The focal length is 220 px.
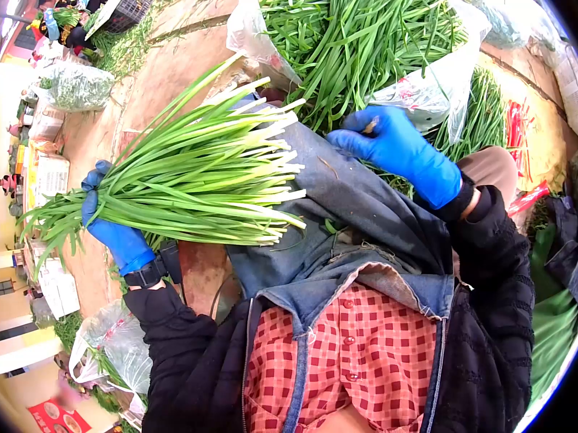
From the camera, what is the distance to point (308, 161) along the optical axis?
13.36 inches

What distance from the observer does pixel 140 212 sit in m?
0.213

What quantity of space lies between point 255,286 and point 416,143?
310 mm

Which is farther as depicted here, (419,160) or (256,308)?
(256,308)

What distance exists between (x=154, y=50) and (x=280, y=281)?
1404 millimetres

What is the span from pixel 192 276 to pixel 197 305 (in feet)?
0.248

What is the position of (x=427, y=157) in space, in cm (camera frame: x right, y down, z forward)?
(14.8, -5.9, 19.6)

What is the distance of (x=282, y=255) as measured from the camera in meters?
0.325

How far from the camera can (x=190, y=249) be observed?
1.485 feet

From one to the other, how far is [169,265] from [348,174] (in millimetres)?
331

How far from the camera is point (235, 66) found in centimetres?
72.4

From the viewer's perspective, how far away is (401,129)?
0.631 feet

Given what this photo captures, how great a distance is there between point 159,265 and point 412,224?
1.286ft

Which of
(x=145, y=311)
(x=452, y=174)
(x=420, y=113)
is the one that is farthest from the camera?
(x=420, y=113)

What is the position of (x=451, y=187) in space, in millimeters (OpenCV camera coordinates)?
(176, -28, 190)

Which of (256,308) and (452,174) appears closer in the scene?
(452,174)

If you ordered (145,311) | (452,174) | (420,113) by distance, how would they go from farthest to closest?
(420,113) > (145,311) > (452,174)

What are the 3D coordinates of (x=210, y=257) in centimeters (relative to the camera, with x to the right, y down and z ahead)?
(-16.3, 8.9, 44.3)

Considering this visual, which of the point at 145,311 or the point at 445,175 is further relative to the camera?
the point at 145,311

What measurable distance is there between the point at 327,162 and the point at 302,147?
52 mm

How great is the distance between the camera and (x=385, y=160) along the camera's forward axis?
0.678 feet

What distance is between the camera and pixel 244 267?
352mm

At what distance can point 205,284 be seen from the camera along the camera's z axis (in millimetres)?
454
